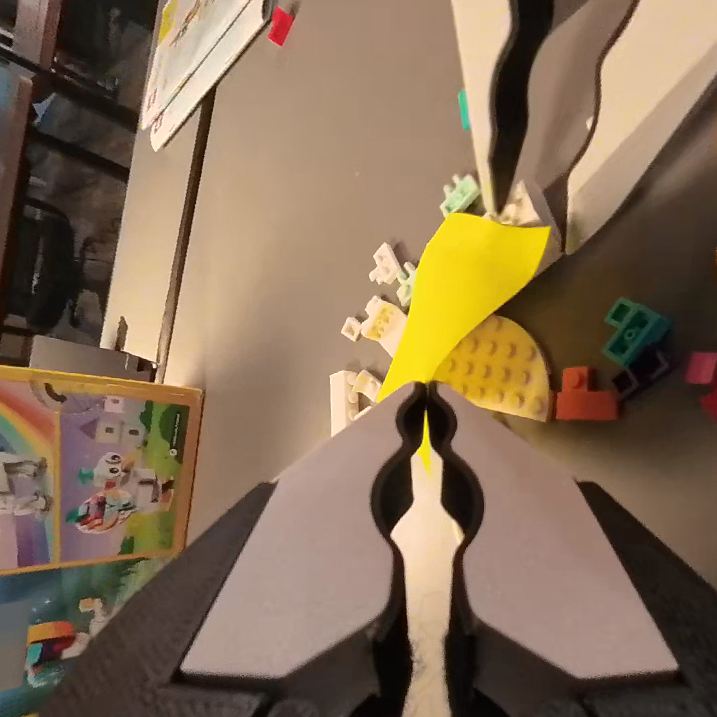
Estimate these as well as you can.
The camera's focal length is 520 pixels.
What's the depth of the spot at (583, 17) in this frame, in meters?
It's about 0.178m away.
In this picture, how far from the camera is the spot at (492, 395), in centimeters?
Roughly 16.9cm.
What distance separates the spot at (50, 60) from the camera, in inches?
Roughly 76.3in from the viewpoint.
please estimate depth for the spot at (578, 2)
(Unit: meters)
The spot at (578, 2) sits about 0.152m away.
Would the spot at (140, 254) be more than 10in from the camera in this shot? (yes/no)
Yes
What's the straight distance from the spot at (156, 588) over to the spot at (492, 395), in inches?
Approximately 4.7in.
